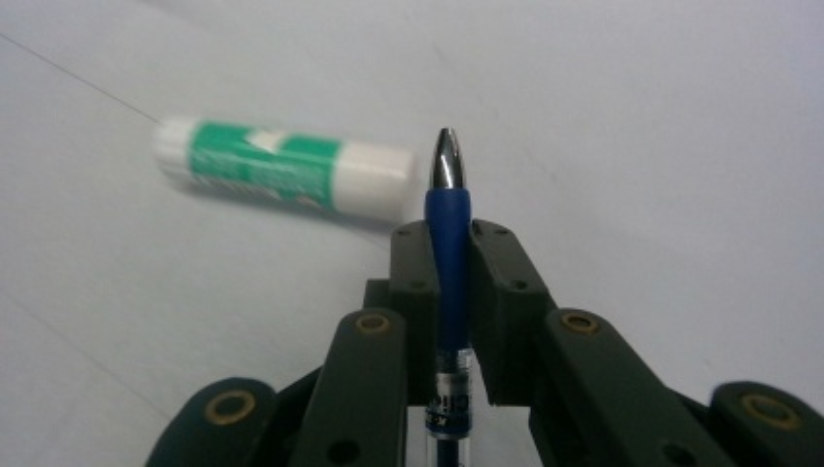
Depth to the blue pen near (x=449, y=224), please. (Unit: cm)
It's 10 cm away.

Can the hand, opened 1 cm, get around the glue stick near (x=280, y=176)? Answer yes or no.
no

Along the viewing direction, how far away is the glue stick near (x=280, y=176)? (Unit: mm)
Roughly 149 mm.

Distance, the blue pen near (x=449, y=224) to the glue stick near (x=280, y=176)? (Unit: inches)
Estimated: 3 in.

